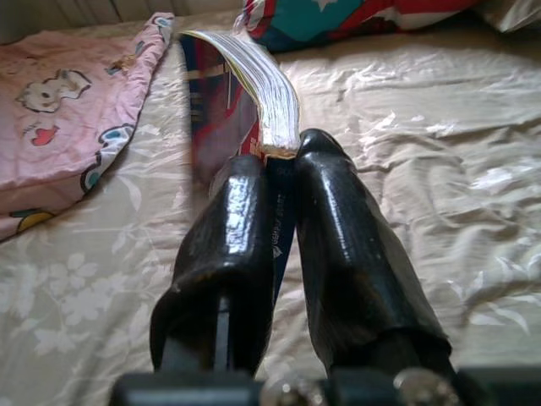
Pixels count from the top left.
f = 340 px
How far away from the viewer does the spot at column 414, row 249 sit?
18.8 inches.
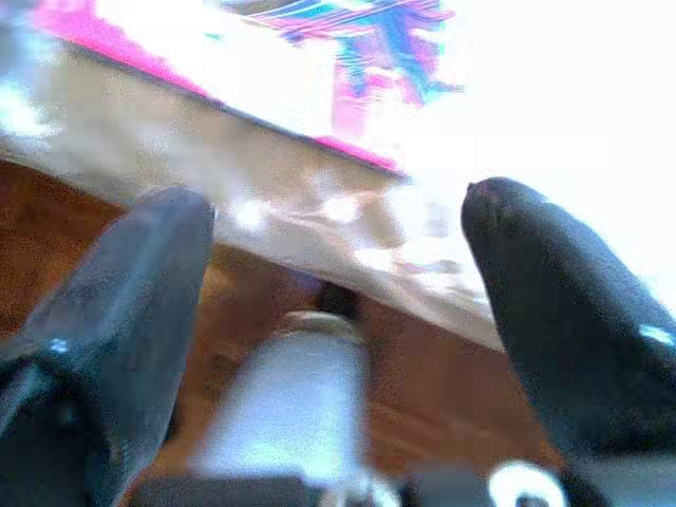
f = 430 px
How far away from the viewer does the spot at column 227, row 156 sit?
9.7 inches.
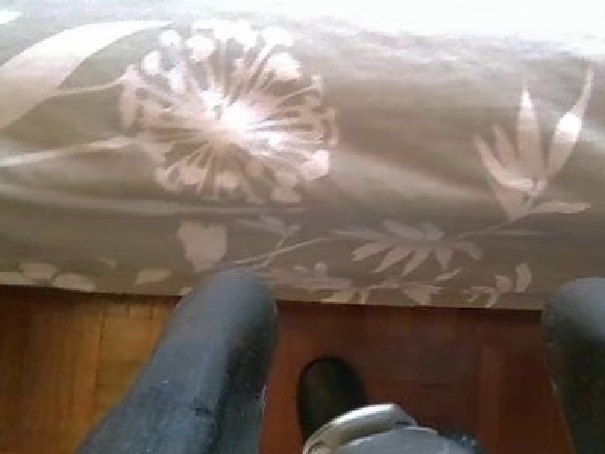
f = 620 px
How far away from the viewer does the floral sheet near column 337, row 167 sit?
10.7 inches.
